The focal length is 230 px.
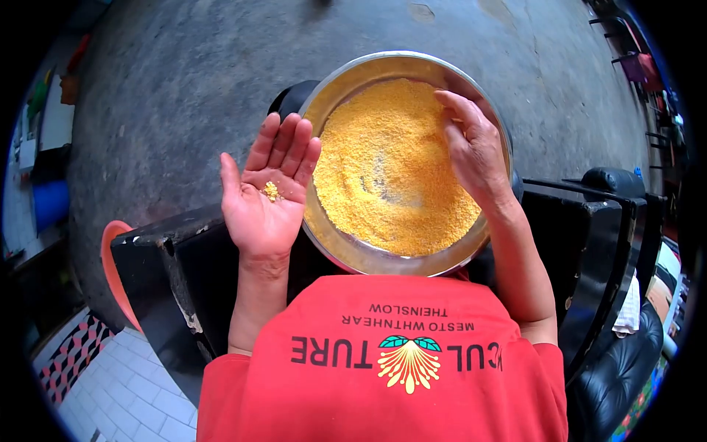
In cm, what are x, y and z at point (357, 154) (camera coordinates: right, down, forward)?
(0.8, -8.6, 27.6)

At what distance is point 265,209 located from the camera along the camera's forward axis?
0.213m

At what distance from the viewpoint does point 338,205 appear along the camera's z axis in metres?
0.291

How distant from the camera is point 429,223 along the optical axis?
30.2 cm

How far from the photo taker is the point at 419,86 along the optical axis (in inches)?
9.86

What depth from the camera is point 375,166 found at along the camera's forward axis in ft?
0.932

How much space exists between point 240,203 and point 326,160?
0.124 metres

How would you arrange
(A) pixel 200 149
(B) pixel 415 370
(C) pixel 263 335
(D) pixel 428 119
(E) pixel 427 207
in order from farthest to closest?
(A) pixel 200 149 → (E) pixel 427 207 → (D) pixel 428 119 → (C) pixel 263 335 → (B) pixel 415 370

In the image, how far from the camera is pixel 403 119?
26.4 centimetres

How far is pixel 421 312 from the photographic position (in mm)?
195

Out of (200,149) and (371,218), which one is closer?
(371,218)

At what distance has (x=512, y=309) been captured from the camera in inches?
8.50

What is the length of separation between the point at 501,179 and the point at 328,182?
201 millimetres

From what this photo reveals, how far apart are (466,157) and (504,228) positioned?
8.1 centimetres

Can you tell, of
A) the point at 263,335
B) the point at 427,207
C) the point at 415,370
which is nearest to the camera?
the point at 415,370

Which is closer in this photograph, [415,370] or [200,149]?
[415,370]

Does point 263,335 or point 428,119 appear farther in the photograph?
point 428,119

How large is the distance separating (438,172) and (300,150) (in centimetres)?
17.6

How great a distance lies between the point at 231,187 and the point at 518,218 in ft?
0.932

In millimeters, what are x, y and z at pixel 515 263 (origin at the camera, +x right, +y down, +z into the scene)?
(184, 45, 202)

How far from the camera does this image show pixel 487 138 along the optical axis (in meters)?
0.173

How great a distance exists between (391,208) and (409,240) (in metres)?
0.051

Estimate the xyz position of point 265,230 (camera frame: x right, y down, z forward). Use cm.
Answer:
(-8.2, 0.6, 20.8)
